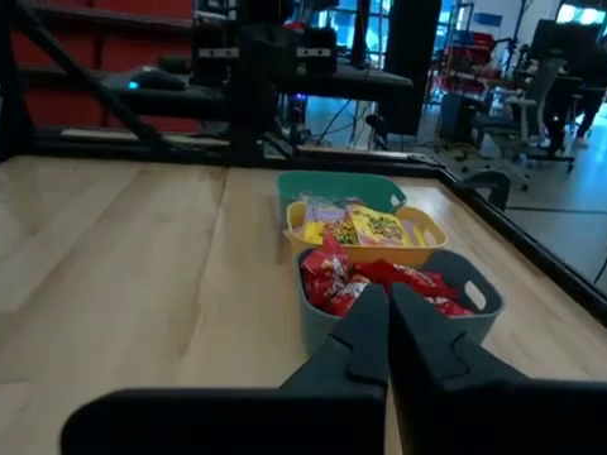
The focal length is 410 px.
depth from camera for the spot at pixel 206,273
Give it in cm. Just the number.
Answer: 41.3
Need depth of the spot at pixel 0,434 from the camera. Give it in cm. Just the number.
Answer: 24.6
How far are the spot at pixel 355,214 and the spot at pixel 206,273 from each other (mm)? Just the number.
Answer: 160
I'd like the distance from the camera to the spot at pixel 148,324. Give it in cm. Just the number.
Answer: 34.0
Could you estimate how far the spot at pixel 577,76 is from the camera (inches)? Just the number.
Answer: 142.6
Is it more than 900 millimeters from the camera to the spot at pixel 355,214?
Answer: Nope.
